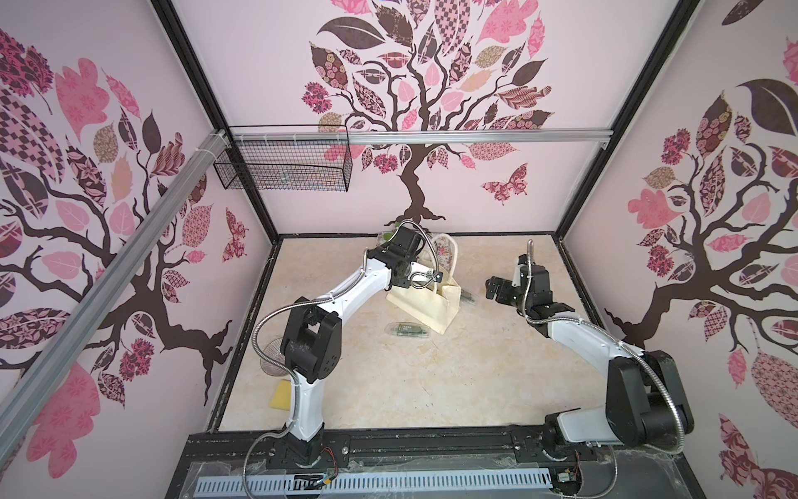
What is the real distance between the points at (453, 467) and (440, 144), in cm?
92.6
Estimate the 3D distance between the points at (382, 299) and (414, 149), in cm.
51.4
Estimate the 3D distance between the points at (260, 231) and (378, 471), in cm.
92.1
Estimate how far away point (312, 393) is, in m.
0.572
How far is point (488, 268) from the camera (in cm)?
113.5
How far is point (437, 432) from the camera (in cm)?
78.2
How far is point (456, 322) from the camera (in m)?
0.977
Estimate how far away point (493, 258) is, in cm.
116.4
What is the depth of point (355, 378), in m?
0.869
